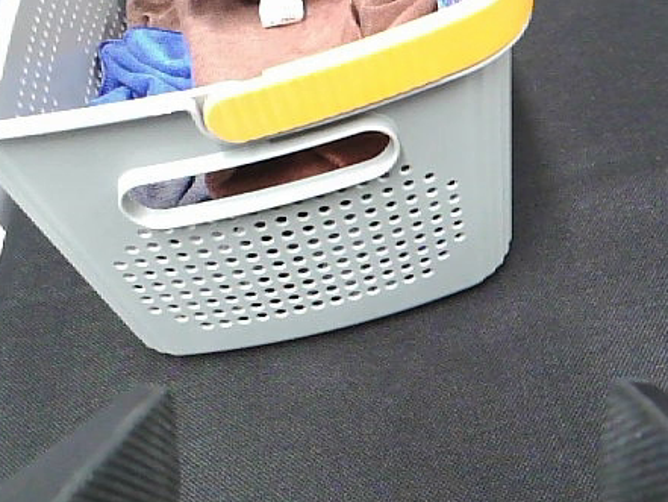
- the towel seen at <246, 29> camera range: 48.6 centimetres
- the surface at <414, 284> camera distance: 41.2 centimetres
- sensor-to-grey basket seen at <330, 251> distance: 37.8 centimetres
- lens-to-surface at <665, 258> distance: 41.7 centimetres
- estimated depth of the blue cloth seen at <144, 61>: 49.8 centimetres
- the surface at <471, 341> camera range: 41.3 centimetres
